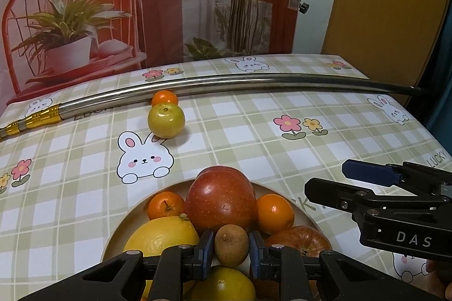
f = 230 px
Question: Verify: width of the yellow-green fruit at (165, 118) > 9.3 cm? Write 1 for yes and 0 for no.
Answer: 0

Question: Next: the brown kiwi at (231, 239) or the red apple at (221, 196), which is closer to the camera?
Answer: The brown kiwi.

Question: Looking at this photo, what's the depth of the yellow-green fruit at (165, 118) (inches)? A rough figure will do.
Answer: Close to 11 in.

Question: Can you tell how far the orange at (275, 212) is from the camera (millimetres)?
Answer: 184 mm.

